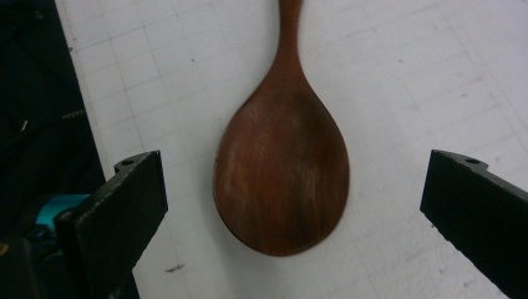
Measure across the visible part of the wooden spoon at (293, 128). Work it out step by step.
Real size ≈ 6.1 cm
Edge pixels: (227, 128), (338, 128)
Size in the image = 338 - 227 = 111 px
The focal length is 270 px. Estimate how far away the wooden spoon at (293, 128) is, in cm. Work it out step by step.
Depth = focal length * real size / size in the image = 270 * 6.1 / 111 = 14.8 cm
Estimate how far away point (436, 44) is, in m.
0.176
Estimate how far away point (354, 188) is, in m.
0.159
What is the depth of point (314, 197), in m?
0.144
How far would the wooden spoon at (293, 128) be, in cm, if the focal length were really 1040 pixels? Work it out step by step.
Depth = focal length * real size / size in the image = 1040 * 6.1 / 111 = 57.2 cm
